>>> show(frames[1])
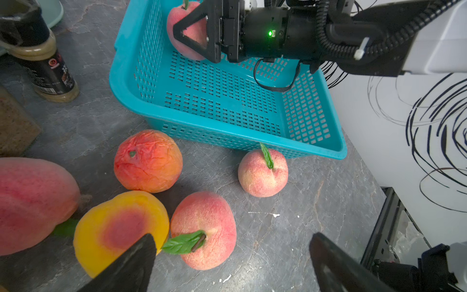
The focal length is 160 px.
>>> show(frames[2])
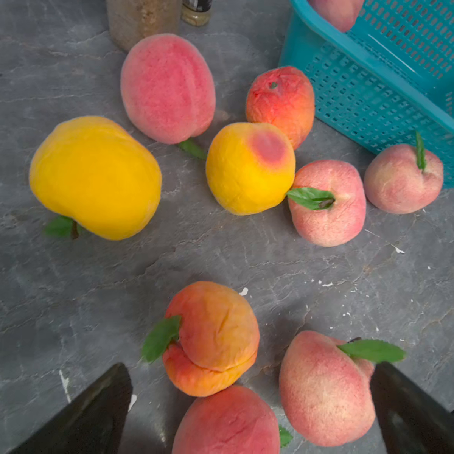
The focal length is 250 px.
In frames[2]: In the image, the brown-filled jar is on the left.
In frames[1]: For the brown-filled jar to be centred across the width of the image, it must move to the right.
